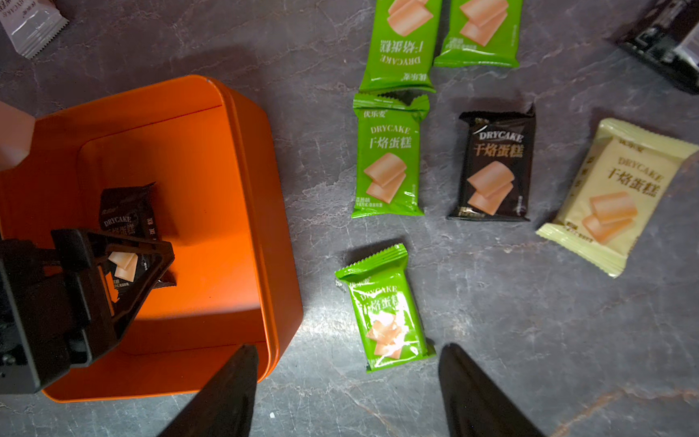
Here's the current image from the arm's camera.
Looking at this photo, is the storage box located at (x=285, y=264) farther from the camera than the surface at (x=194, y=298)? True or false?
False.
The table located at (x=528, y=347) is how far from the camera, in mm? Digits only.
208
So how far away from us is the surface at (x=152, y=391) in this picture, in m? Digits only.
0.186
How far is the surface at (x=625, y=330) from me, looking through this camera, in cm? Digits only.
19.8
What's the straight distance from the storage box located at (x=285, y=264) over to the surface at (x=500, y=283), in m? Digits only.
0.159
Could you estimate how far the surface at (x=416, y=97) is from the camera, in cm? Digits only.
18.9
